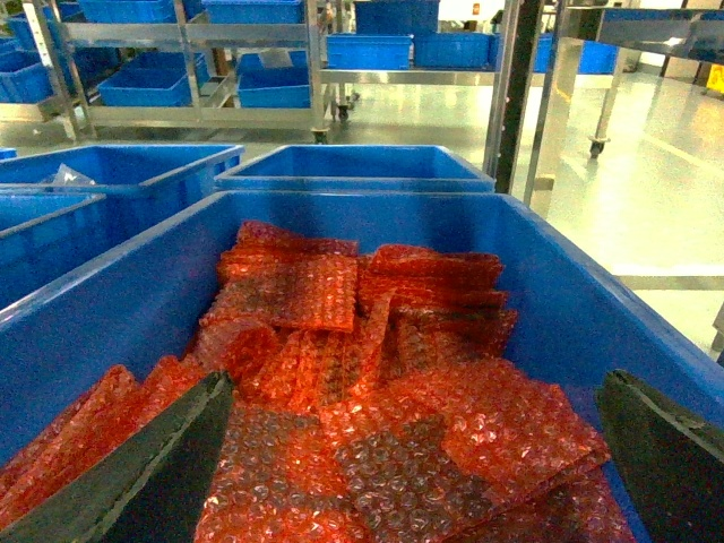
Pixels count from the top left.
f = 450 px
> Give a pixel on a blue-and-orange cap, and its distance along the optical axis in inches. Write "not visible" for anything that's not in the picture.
not visible
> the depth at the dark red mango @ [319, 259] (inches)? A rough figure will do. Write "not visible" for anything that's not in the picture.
not visible
